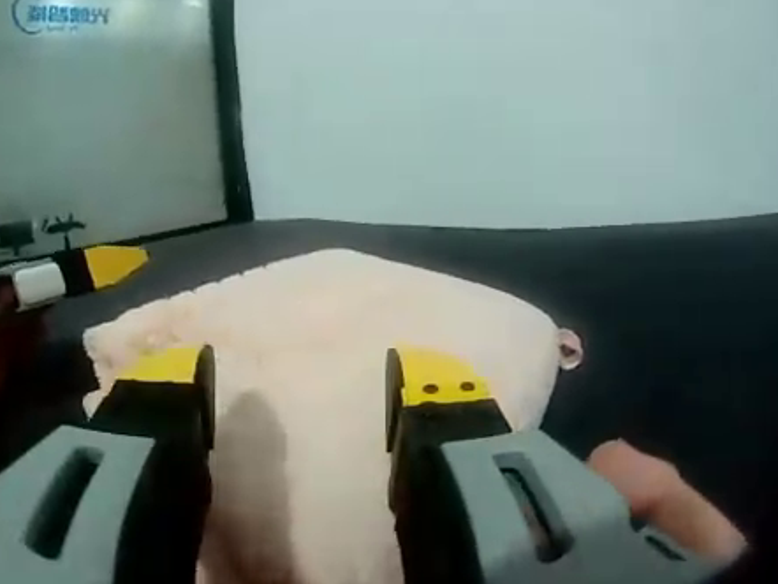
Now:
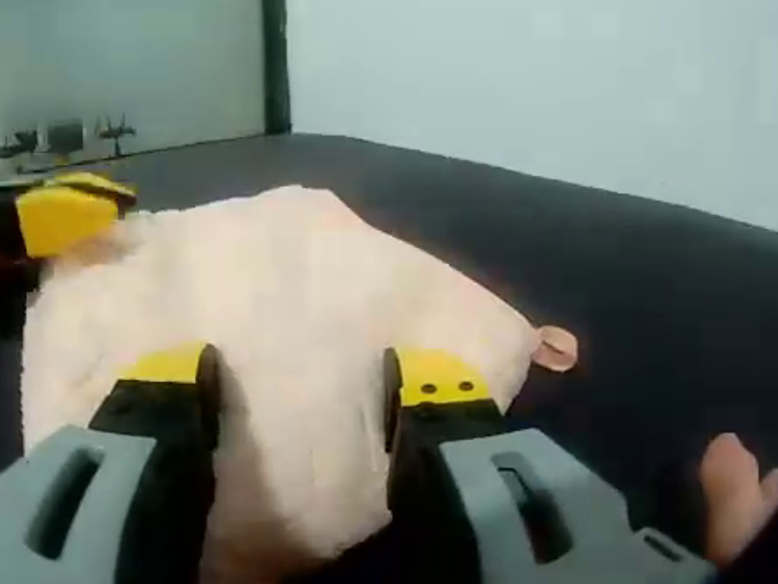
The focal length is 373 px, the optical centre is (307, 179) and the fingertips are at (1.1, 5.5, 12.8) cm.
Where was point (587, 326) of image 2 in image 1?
[591, 323]
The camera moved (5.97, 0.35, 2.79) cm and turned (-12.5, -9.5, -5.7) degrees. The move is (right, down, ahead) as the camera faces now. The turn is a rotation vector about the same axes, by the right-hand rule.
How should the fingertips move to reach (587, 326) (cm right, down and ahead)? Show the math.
Match in image 1: (591, 323)
Lens distortion: too large to triangulate
Depth ≈ 14.5 cm
Right of the camera ≈ 14.8 cm
Down from the camera ≈ 7.8 cm
Offset = (right, down, depth) − fingertips = (14.8, 7.8, 14.5) − (1.1, 5.5, 12.8) = (13.7, 2.3, 1.7) cm
Would closing now pinch that exact spot? no
